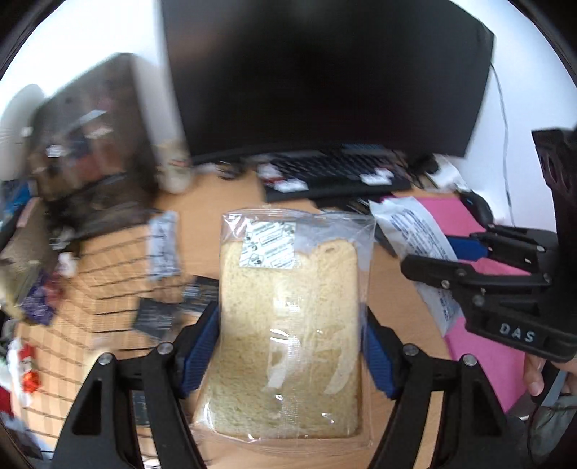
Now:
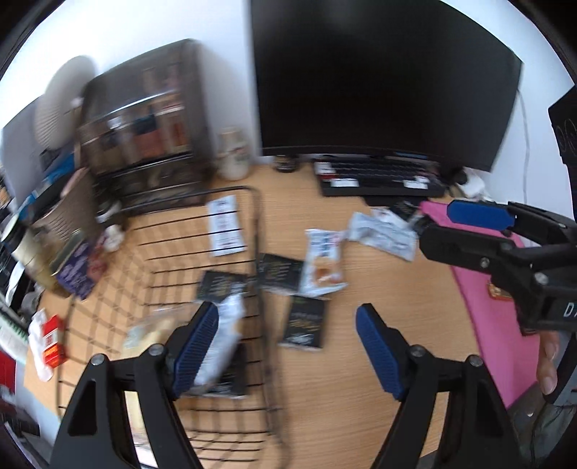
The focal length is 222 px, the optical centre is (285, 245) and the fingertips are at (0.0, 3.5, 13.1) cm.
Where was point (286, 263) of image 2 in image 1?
[215, 286]
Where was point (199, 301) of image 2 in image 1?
[136, 328]
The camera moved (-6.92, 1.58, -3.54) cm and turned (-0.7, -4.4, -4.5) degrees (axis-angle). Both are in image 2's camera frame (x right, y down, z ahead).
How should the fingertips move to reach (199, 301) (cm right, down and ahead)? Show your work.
Same point in image 1: (136, 328)
Lens distortion: too large to triangulate
Estimated depth ≈ 25.4 cm
Right of the camera ≈ -10.7 cm
Down from the camera ≈ 6.9 cm
From the fingertips = (right, down, depth) − fingertips = (-10.7, 6.9, 25.4) − (0.0, 3.5, 13.1) = (-10.7, 3.4, 12.3) cm
Between the fingers? no
